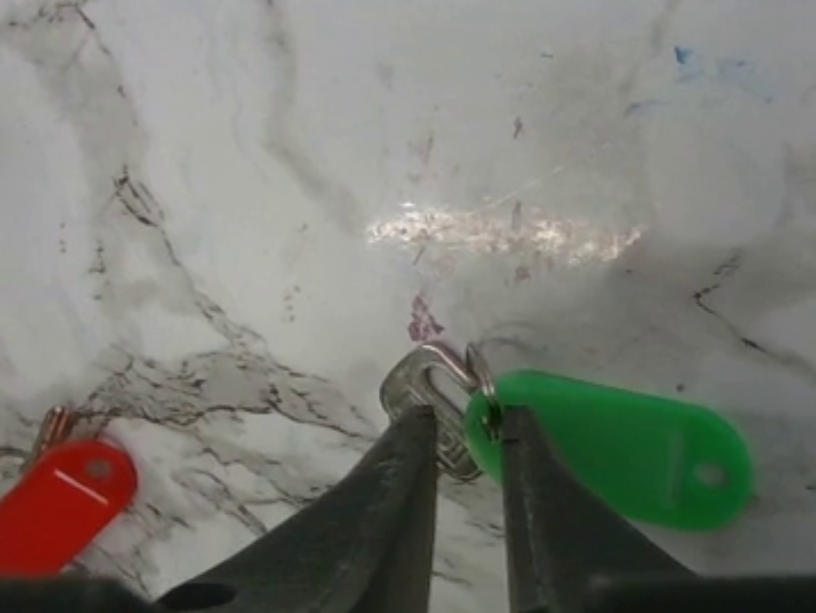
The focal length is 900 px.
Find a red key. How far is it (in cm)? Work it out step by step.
Pixel: (78, 486)
Opposite edges: (16, 488), (79, 551)
Size in pixels = √((79 - 16)² + (551 - 488)²) = 89 px
Physical size ≈ 2.1 cm
Depth = focal length · physical size / size in pixels = 900 · 2.1 / 89 = 21.2 cm
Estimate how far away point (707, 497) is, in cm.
14.4
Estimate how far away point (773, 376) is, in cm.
13.5
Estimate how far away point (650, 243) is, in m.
0.137
